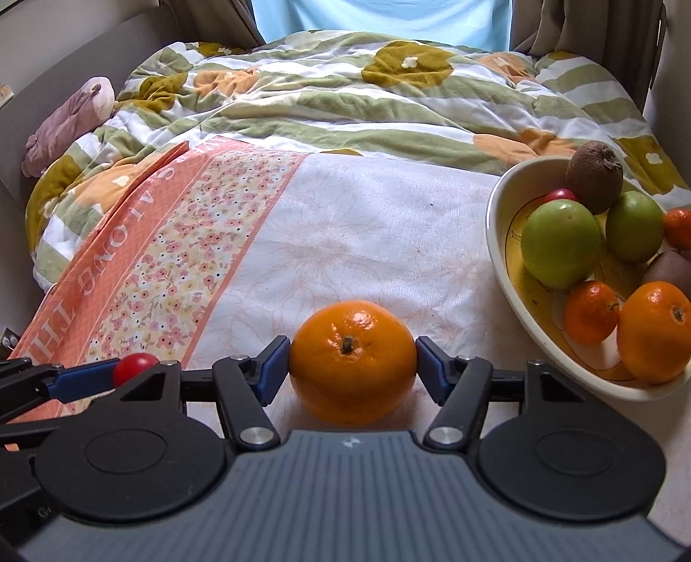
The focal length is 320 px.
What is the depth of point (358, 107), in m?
0.666
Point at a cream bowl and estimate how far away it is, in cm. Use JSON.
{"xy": [497, 242], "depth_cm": 17.1}
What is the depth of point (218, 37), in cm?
113.3
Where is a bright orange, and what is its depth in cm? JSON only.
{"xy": [352, 361], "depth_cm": 11.5}
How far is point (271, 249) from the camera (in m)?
0.233
